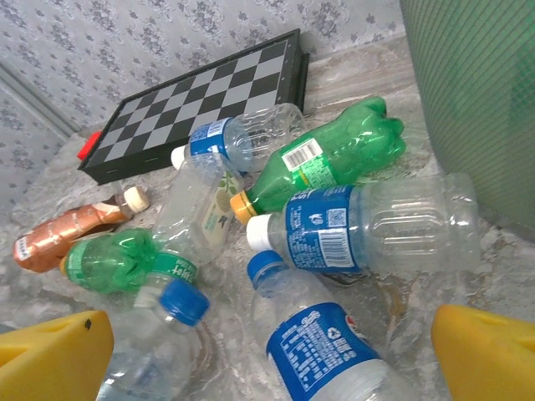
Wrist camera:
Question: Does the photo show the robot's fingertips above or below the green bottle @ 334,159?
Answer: below

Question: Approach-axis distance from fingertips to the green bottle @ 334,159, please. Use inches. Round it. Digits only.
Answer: 7

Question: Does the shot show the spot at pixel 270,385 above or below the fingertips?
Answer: below

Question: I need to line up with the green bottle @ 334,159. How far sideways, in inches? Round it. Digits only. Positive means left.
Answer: -2

